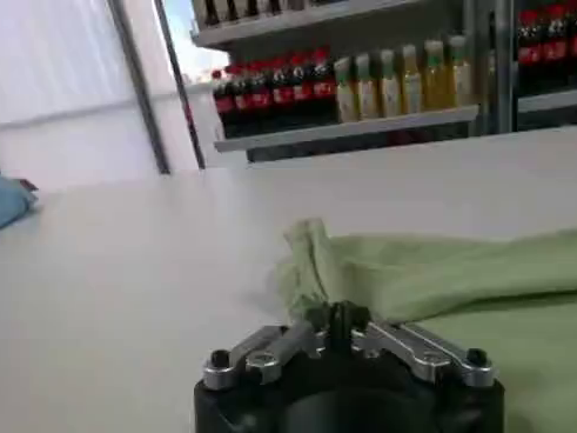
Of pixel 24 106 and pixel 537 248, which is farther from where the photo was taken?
pixel 24 106

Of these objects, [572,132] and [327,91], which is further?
[327,91]

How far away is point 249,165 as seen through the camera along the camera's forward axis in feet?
2.117

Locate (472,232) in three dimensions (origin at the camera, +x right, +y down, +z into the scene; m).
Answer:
(0.146, 0.013, 0.297)

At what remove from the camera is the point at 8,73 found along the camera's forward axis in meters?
2.268

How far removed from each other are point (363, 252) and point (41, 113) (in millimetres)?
2590

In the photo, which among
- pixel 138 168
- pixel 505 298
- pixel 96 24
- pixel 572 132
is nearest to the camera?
pixel 505 298

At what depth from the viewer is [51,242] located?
18.52 inches

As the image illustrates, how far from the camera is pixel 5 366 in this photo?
0.254m

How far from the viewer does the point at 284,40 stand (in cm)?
152.9

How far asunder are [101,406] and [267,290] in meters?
0.119

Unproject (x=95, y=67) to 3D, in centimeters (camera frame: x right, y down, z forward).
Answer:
(-102.7, -79.4, 213.8)

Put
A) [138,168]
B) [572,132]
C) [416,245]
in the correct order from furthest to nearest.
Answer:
[138,168] → [572,132] → [416,245]

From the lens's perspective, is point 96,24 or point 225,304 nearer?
point 225,304

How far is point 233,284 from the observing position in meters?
0.296

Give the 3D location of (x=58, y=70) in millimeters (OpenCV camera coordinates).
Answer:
(-1252, -797, 2190)

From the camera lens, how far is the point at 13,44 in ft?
7.180

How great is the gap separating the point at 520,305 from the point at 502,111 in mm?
1046

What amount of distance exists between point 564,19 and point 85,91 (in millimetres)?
2228

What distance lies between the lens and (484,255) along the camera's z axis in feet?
0.834

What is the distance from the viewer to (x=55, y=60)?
217.0 centimetres

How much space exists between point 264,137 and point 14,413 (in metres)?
1.218

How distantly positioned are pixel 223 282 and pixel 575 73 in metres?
1.293
